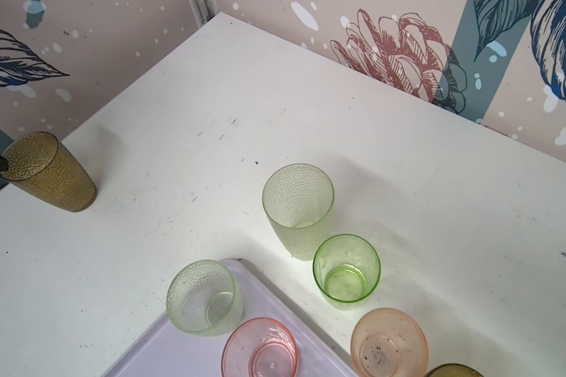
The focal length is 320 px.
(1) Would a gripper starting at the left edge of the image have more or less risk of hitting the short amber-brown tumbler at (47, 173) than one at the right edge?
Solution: More
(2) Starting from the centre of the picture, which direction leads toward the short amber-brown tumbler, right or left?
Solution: Left
